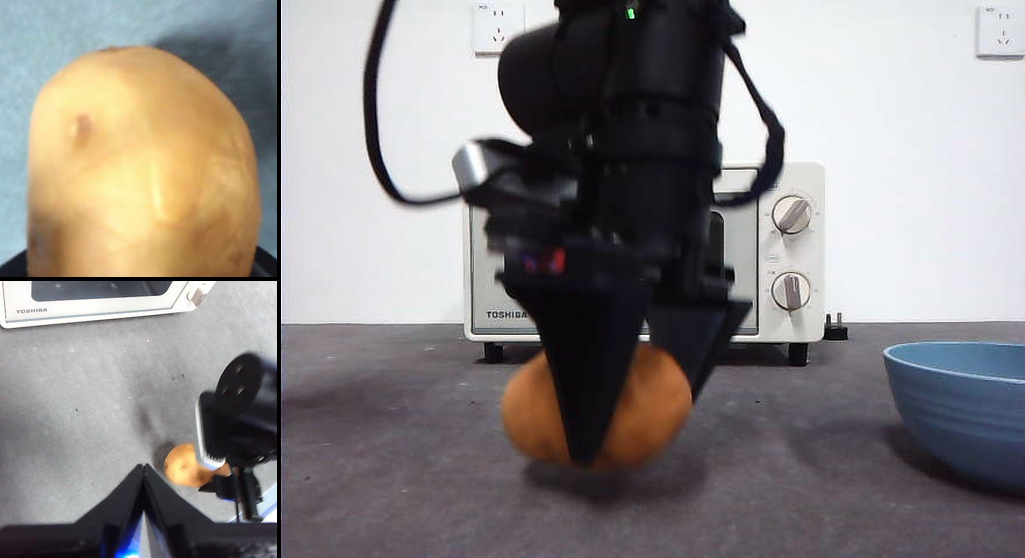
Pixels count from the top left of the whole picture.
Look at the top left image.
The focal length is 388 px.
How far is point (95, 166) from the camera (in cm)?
7.4
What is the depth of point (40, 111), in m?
0.089
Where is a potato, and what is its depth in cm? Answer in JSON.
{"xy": [143, 210], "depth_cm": 7.1}
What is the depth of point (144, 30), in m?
0.129
